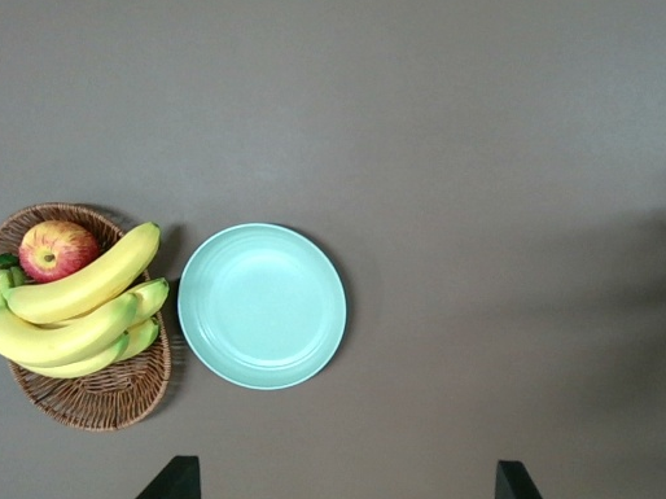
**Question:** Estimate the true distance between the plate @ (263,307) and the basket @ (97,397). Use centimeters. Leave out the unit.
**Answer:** 24.4

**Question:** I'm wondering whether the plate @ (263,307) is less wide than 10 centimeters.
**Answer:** no

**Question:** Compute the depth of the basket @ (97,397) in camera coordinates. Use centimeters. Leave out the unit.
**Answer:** 62.8

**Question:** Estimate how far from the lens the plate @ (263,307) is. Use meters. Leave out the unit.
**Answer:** 0.605

